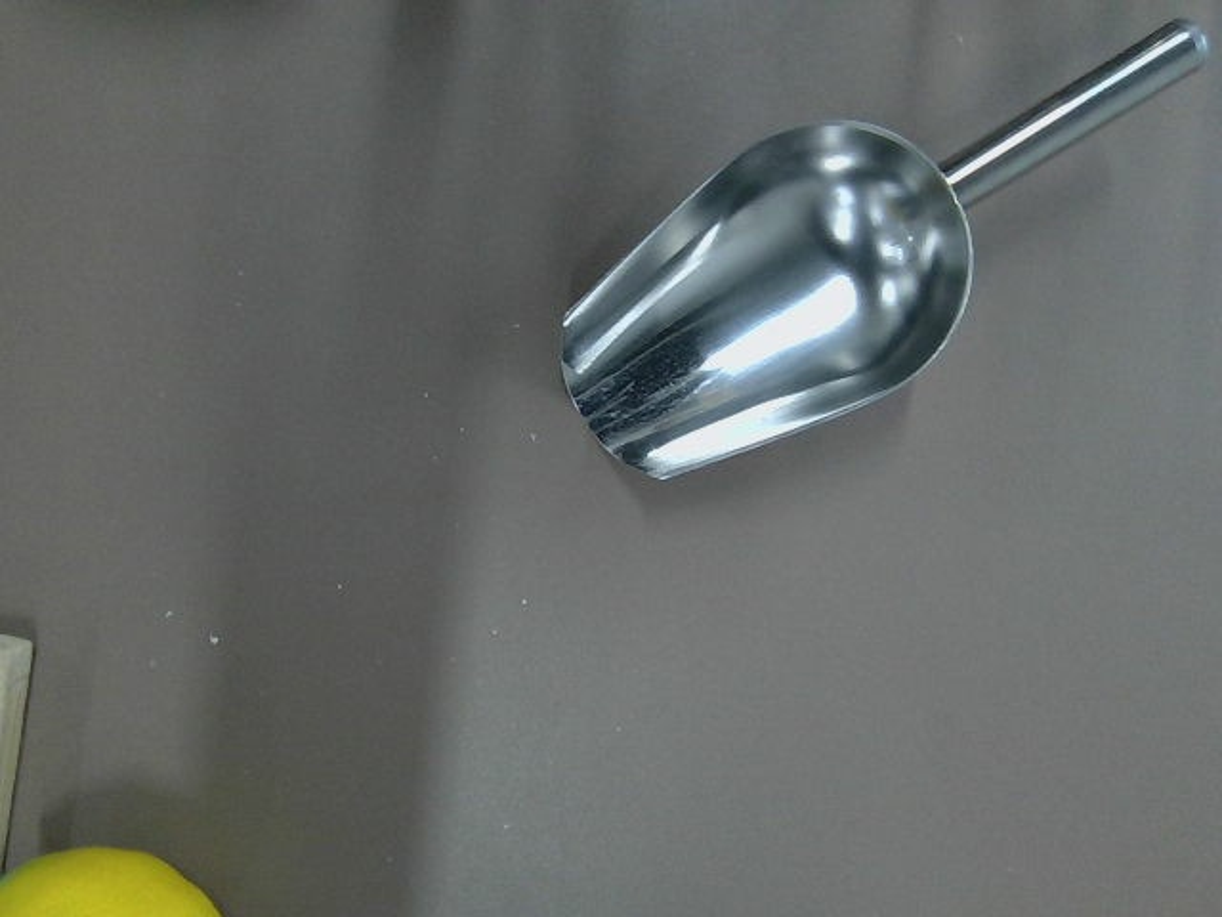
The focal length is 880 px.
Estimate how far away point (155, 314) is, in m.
0.33
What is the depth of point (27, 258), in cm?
33.2
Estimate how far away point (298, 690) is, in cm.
33.8
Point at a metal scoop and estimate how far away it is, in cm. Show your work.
Position in the image: (766, 354)
Edge pixels: (802, 129), (963, 310)
Span in the image = sqrt((963 - 802)**2 + (310 - 129)**2) = 242 px
True span ~ 8.2 cm
Distance = focal length * true span / span in the image = 880 * 8.2 / 242 = 29.8 cm
